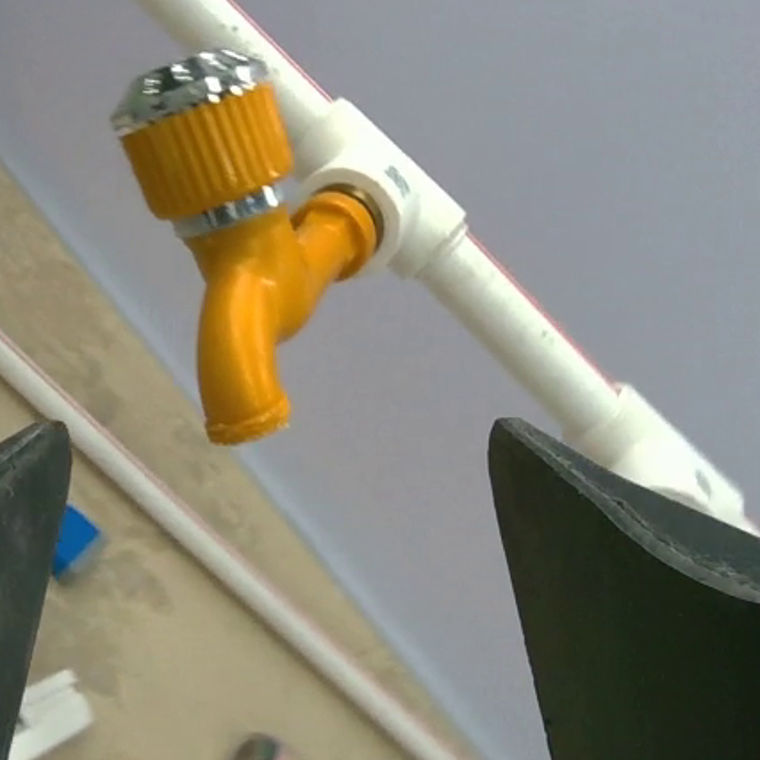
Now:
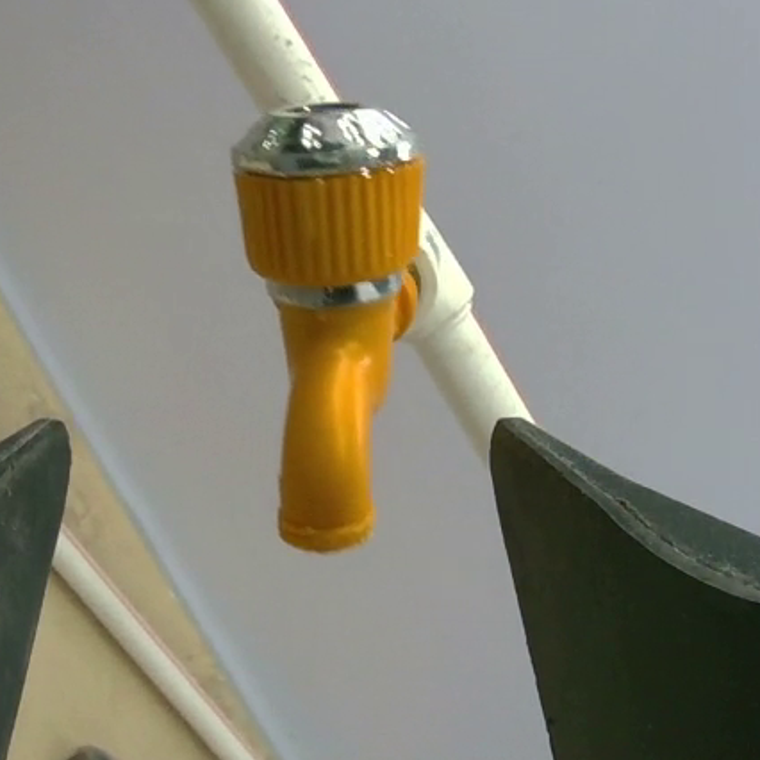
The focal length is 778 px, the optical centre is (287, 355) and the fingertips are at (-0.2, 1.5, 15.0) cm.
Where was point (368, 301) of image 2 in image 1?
[245, 218]
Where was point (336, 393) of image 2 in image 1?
[234, 305]
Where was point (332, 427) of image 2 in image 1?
[232, 335]
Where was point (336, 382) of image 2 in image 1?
[234, 296]
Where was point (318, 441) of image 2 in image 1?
[221, 349]
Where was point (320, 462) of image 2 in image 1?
[222, 367]
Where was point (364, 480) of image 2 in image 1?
[266, 379]
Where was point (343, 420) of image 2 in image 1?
[242, 328]
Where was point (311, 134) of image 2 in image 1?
[151, 84]
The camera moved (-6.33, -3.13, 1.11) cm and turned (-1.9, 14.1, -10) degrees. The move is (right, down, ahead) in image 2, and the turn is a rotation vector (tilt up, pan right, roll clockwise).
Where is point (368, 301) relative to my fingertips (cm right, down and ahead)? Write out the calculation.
In image 1: (245, 218)
Lens distortion: small
With the camera's turn undone = (245, 218) rotated by (1.9, -14.1, 10) degrees = (75, 162)
Parallax in x = 75 - 368 = -293 px
Pixels from centre = 75 - 287 = -212 px
Depth = (focal length * move right - pixels from centre * move ahead) / parallax = (778 * (-6.33) - (-212) * 1.11) / (-293) = (-4924.74 - (-235.32)) / (-293) = -4689.42 / (-293) = 16.0 cm
Right of the camera = (x - centre x) * depth / focal length = (368 - 287) * 16.0 / 778 = 1.7 cm
Down from the camera = (y - centre y) * depth / focal length = (301 - 355) * 16.0 / 778 = -1.1 cm
Offset = (right, down, depth) - fingertips = (1.7, -1.1, 16.0) - (-0.2, 1.5, 15.0) = (1.9, -2.6, 1.0) cm
If I closed now, would that point be between the fingertips? no
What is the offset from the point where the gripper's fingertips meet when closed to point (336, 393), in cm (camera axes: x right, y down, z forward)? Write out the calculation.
In image 1: (234, 305)
Lens distortion: small
With the camera's turn undone = (234, 305) rotated by (1.9, -14.1, 10) degrees = (47, 250)
Parallax in x = 47 - 336 = -289 px
Pixels from centre = 47 - 287 = -240 px
Depth = (focal length * move right - pixels from centre * move ahead) / parallax = (778 * (-6.33) - (-240) * 1.11) / (-289) = (-4924.74 - (-266.4)) / (-289) = -4658.34 / (-289) = 16.1 cm
Right of the camera = (x - centre x) * depth / focal length = (336 - 287) * 16.1 / 778 = 1.0 cm
Down from the camera = (y - centre y) * depth / focal length = (393 - 355) * 16.1 / 778 = 0.8 cm
Offset = (right, down, depth) - fingertips = (1.0, 0.8, 16.1) - (-0.2, 1.5, 15.0) = (1.2, -0.7, 1.1) cm
If I closed now, would that point be between the fingertips? maybe
